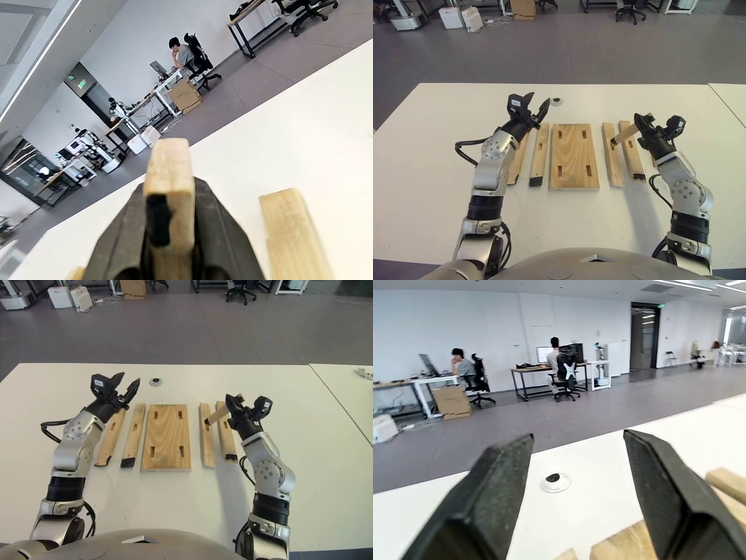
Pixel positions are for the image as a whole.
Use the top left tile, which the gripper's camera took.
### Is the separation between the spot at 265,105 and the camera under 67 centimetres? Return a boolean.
true

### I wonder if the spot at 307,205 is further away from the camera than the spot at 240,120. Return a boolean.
false

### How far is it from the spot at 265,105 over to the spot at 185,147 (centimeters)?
36.5

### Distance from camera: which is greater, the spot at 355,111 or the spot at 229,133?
spot at 229,133

